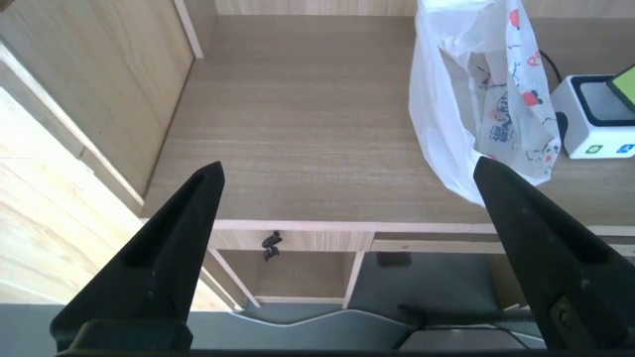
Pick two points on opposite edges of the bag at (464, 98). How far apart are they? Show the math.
Physical span ≈ 20.3 cm
Edges: (410, 112), (546, 79)
Apparent span = sqrt((546 - 410)^2 + (112 - 79)^2) = 140 px
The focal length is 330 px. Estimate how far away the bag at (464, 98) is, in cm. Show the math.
Depth = focal length * physical span / apparent span = 330 * 20.3 / 140 = 47.9 cm
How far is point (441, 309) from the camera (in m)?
1.030
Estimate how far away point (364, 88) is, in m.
0.551
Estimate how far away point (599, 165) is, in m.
0.472
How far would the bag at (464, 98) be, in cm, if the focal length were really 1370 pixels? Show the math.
Depth = focal length * physical span / apparent span = 1370 * 20.3 / 140 = 198.7 cm
